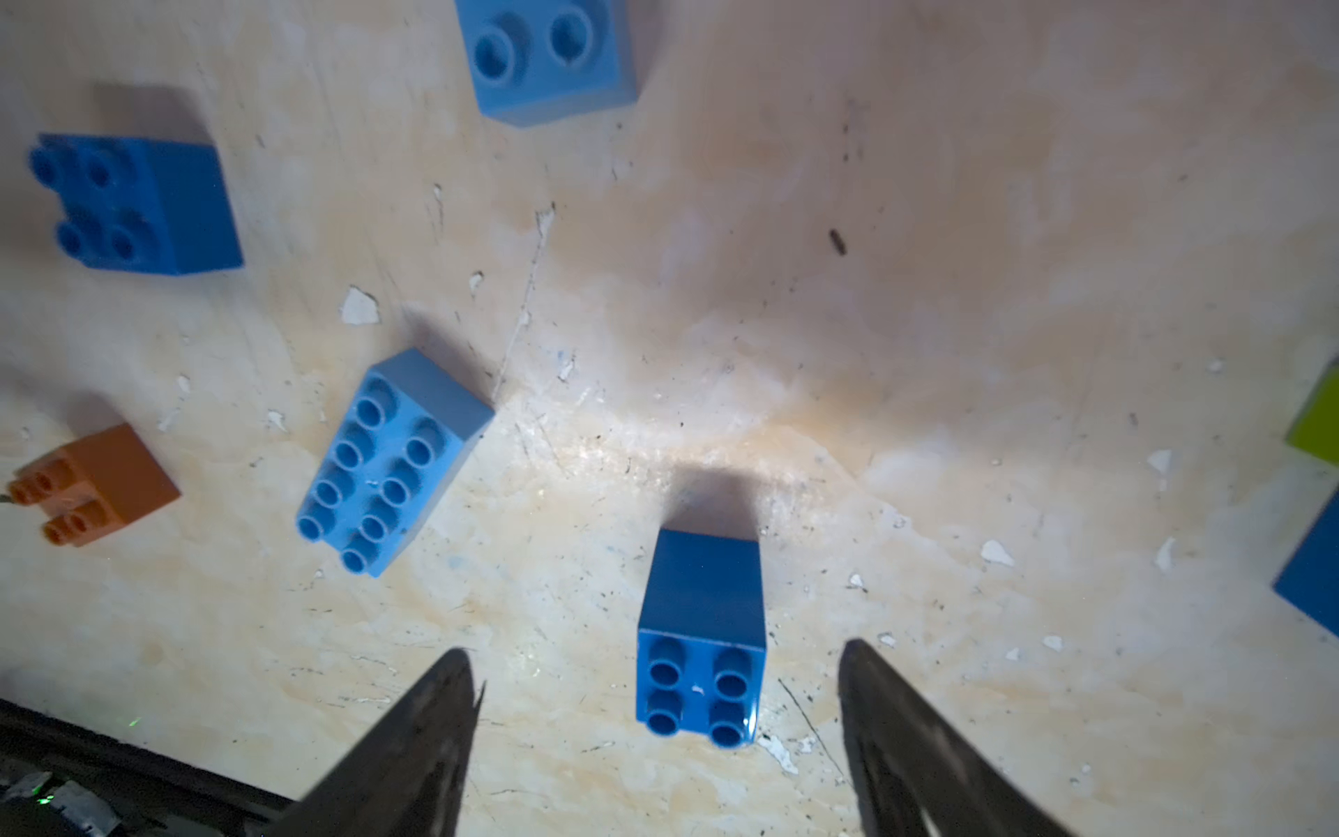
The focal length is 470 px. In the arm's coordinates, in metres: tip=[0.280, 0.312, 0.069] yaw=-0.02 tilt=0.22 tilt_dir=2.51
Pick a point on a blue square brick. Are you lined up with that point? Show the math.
Blue square brick: pixel (700, 637)
Going straight down, the gripper lands at: (690, 516)
Error right in the picture ≈ 0.007 m
Error up in the picture ≈ -0.010 m
Picture right, in the arm's axes = (cos(yaw), sin(yaw)) = (cos(-0.02), sin(-0.02)) = (1.000, -0.020)
Picture up, in the arm's axes = (-sin(yaw), cos(yaw)) = (0.020, 1.000)
Move = error right × picture right + error up × picture up = 0.007 × (1.000, -0.020) + (-0.010) × (0.020, 1.000) = (0.007, -0.010) m
New position = tip + move = (0.280, 0.312) + (0.007, -0.010) = (0.287, 0.302) m
Length of the move = √(0.007² + (-0.010)²) = 0.012 m
Lined up (within 0.02 m)? 0.012 < 0.02, so yes
